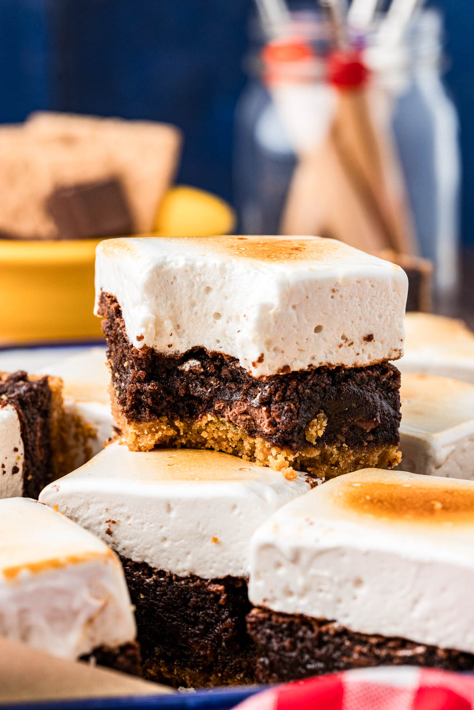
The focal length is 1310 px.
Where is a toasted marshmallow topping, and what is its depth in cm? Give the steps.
Position in the image: (257, 298)
Edge pixels: (95, 281), (402, 315)
Size in pixels = √((402 − 95)² + (315 − 281)²) = 309 px
Real size ≈ 6.5 cm
Distance from the camera = focal length × real size / size in pixels = 1310 × 6.5 / 309 = 27.6 cm
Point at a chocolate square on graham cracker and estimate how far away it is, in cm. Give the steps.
Position in the image: (91, 210)
Edge pixels: (47, 210), (130, 210)
Size in pixels = 130 − 47 = 83 px
Real size ≈ 2.7 cm
Distance from the camera = focal length × real size / size in pixels = 1310 × 2.7 / 83 = 42.6 cm
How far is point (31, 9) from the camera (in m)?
0.576
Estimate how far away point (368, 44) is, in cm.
46.6
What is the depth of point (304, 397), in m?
0.274
